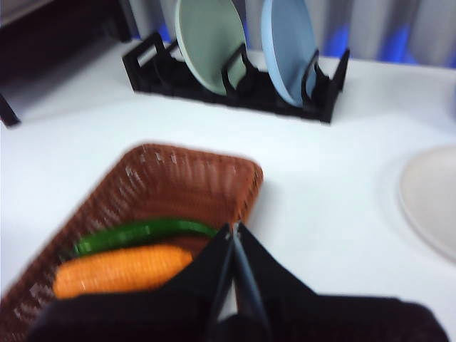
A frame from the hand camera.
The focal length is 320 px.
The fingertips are 23.9 centimetres off the work surface.
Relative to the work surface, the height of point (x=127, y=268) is 6.1 centimetres.
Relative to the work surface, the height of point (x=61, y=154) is 0.0 centimetres.
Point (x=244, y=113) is 0.0 centimetres above the work surface.
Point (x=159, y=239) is 2.9 centimetres above the work surface.
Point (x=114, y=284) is 5.8 centimetres above the work surface.
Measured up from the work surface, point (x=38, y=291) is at 4.6 centimetres.
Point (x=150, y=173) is 3.2 centimetres above the work surface.
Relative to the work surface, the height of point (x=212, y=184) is 2.7 centimetres.
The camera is 35.2 centimetres above the work surface.
